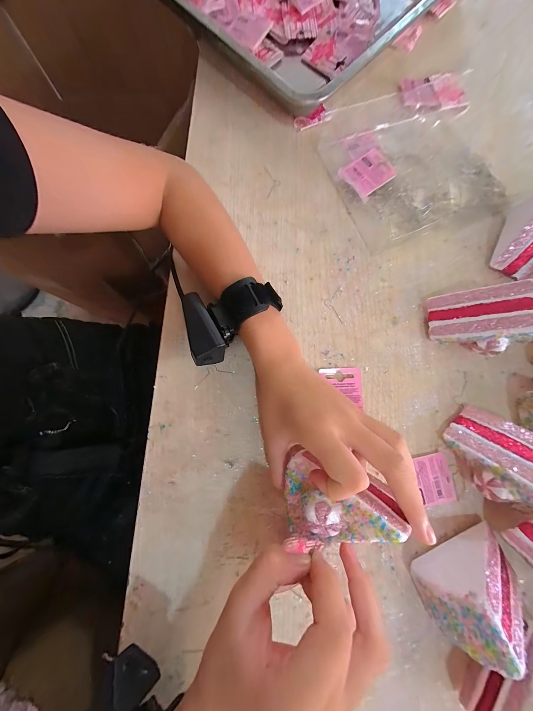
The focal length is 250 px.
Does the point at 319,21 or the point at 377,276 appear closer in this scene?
the point at 377,276

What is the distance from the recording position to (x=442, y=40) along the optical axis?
15.06 inches

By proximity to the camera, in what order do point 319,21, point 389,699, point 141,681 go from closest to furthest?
point 141,681
point 389,699
point 319,21

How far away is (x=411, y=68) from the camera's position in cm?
37.8

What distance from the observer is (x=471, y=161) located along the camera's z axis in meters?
0.329

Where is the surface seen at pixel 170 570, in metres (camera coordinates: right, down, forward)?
(-0.088, 0.196, 0.232)

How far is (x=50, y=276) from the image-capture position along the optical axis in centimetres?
47.8

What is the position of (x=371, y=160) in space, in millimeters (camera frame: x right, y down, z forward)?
(130, -243, 316)

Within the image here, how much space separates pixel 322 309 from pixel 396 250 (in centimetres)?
11.7

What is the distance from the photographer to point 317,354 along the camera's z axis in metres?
0.275

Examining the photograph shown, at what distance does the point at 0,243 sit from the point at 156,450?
449 millimetres

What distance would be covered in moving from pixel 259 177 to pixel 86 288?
0.424 metres

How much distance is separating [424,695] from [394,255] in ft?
1.372

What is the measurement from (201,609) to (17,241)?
1.864 feet

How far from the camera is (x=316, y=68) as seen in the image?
351 mm

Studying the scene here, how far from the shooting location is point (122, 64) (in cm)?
57.8

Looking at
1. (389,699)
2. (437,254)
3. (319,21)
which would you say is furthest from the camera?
(319,21)

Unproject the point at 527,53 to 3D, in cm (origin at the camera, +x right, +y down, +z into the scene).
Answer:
(38.2, -44.3, 37.1)

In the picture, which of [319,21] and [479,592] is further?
[319,21]

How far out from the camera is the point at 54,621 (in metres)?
0.312

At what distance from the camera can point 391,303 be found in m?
0.289

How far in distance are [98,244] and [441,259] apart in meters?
0.528

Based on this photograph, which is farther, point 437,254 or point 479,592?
point 437,254
